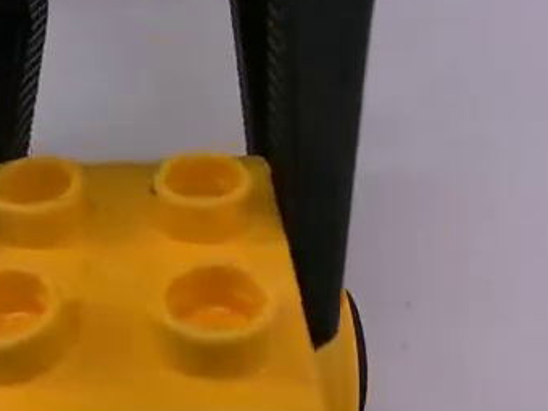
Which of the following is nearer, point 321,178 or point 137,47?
point 321,178

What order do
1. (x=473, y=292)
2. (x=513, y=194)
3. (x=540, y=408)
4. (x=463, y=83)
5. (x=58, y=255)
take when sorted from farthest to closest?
(x=463, y=83), (x=513, y=194), (x=473, y=292), (x=540, y=408), (x=58, y=255)

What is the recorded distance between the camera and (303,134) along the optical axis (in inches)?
2.51

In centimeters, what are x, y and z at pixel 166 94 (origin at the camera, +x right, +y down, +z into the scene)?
(-3.4, -3.5, 20.0)

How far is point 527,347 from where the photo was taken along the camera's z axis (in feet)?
0.455

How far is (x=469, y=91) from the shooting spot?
0.213 m

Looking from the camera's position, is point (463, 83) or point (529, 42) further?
point (529, 42)

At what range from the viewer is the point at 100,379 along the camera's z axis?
0.164 feet

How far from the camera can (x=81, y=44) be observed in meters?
0.220

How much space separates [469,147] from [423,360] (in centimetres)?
7.9

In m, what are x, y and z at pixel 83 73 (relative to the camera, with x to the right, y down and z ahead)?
(-0.062, -0.043, 0.206)

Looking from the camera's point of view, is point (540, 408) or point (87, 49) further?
point (87, 49)

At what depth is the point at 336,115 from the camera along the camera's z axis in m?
0.065

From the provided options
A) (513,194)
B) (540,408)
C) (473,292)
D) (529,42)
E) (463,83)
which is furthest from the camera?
(529,42)

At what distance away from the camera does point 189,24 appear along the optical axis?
23.4cm

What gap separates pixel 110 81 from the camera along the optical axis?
20.3 cm

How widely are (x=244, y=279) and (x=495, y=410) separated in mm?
89

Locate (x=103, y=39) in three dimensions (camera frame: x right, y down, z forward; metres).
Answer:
(-0.059, -0.058, 0.222)

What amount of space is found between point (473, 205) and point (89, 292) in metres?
0.133

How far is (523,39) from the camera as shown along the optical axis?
0.241m

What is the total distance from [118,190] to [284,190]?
0.019m

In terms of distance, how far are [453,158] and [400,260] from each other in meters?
0.045
